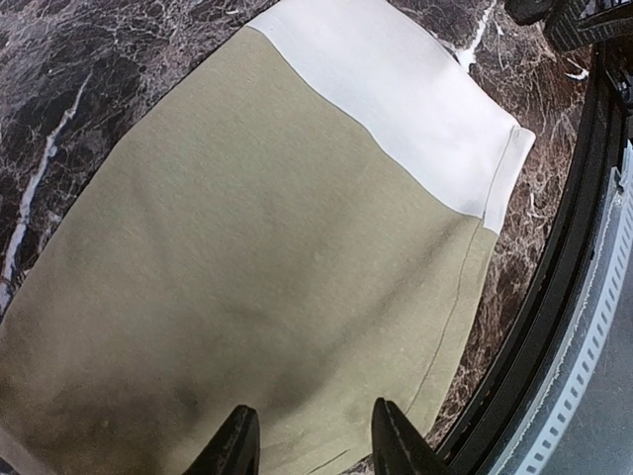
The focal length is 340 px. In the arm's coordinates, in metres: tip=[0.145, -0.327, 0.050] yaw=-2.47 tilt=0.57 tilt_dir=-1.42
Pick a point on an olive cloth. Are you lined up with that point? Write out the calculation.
Olive cloth: at (260, 254)
Going straight down, the gripper lands at: (287, 380)
Gap right in the image ≈ -0.009 m
Gap up in the image ≈ 0.051 m
Image right, in the arm's axes = (cos(yaw), sin(yaw)) = (cos(-2.47), sin(-2.47)) = (-0.783, -0.622)
Image up, in the arm's axes = (-sin(yaw), cos(yaw)) = (0.622, -0.783)
Move = gap right × image right + gap up × image up = -0.009 × (-0.783, -0.622) + 0.051 × (0.622, -0.783) = (0.039, -0.034) m
New position = tip + move = (0.145, -0.327) + (0.039, -0.034) = (0.184, -0.361) m
Distance to move = √(0.039² + (-0.034)²) = 0.052 m
Lined up (within 0.02 m)? 0.052 ≥ 0.02, so no
